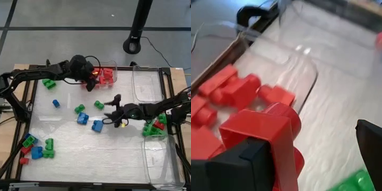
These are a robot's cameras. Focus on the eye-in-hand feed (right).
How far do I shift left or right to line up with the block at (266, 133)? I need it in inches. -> 1.0 in left
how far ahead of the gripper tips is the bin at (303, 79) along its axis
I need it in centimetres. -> 24.0 cm
